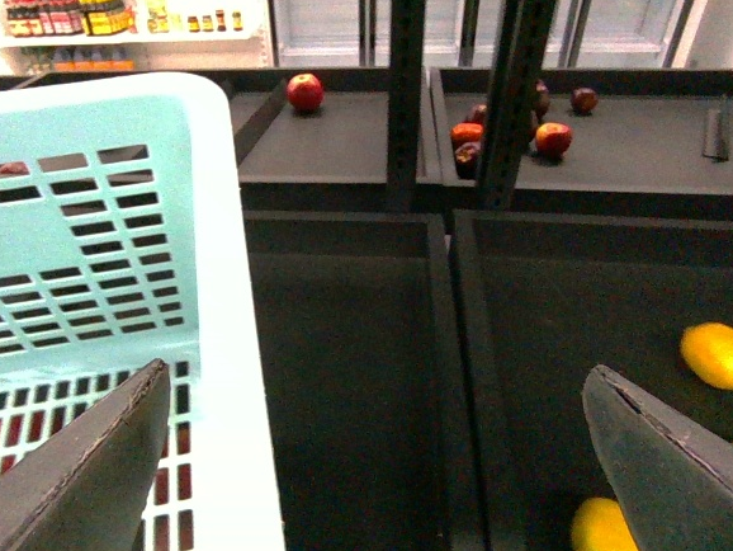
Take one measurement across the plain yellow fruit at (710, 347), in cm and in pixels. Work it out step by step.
Actual span ~ 7.4 cm
Edges: (710, 323), (710, 385)
Apparent span = 385 - 323 = 62 px
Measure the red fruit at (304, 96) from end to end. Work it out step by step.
Actual span ~ 9.6 cm
Edges: (304, 74), (304, 111)
Apparent span = 111 - 74 = 37 px
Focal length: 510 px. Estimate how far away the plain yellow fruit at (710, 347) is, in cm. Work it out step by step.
Distance = focal length * actual span / apparent span = 510 * 7.4 / 62 = 60.9 cm
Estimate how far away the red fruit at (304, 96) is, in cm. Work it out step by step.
Distance = focal length * actual span / apparent span = 510 * 9.6 / 37 = 132.3 cm
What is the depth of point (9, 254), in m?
0.292
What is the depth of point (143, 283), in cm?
32.5
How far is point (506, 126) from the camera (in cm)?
75.1
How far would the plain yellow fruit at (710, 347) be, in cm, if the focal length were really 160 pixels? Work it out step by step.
Distance = focal length * actual span / apparent span = 160 * 7.4 / 62 = 19.1 cm
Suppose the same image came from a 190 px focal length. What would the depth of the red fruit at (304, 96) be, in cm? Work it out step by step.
Distance = focal length * actual span / apparent span = 190 * 9.6 / 37 = 49.3 cm
